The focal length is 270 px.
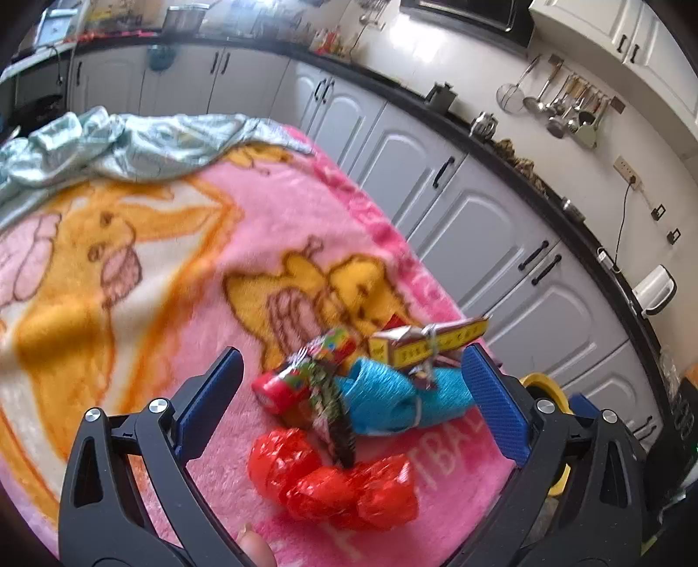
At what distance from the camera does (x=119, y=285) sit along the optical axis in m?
0.182

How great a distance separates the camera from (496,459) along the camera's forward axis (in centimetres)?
22.5

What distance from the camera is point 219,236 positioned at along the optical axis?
27.7 centimetres

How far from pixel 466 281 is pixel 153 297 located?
0.892 meters

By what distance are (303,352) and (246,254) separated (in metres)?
0.129

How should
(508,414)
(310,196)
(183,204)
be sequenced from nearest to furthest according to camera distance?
(508,414)
(183,204)
(310,196)

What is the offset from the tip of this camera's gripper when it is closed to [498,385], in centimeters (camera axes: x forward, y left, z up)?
(-5.0, -5.4, -0.4)

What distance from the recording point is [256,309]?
0.794 feet

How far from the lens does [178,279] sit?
215 mm

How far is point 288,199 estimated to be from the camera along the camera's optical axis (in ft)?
1.243

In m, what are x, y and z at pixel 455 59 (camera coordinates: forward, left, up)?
(1.069, -0.609, 1.247)

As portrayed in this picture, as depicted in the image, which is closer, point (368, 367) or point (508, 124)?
point (368, 367)

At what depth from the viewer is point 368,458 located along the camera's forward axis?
18.9 centimetres

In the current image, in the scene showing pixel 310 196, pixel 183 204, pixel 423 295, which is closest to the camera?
pixel 183 204

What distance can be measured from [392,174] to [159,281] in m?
0.939

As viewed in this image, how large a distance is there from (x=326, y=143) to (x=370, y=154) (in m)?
0.295

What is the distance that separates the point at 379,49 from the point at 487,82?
83.7 centimetres

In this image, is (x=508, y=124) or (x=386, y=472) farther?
(x=508, y=124)

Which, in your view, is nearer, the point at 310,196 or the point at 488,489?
the point at 488,489

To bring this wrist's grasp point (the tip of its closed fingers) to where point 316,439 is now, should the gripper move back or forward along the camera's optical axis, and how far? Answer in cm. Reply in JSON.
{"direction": "forward", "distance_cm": 5.5}

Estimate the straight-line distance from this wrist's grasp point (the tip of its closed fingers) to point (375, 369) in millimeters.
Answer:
76

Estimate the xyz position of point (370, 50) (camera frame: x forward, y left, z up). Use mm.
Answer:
(1415, -153, 1630)

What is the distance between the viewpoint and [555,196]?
92.5 centimetres

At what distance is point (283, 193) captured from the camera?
1.260 ft

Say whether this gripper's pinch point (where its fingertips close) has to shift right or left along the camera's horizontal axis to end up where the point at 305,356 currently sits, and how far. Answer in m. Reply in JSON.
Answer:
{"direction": "left", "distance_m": 0.034}

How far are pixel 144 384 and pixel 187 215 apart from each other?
0.673 ft

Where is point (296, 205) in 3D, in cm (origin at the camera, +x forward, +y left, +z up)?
(37.7, 7.6, 10.6)
